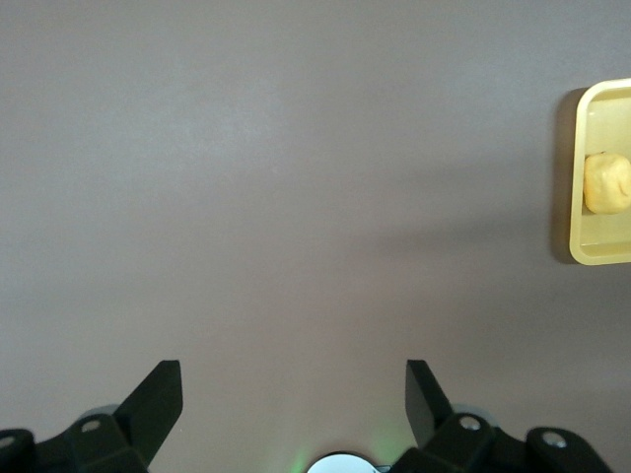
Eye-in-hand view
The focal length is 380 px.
What's the 3D distance the potato near column 606, row 183 to point column 322, row 199? [meters] 0.396 m
how far away is point column 87, row 403 from the camera in this shot
[meters] 0.679 m
Find the distance between point column 566, row 403 and the camera. [meters] 0.628 m
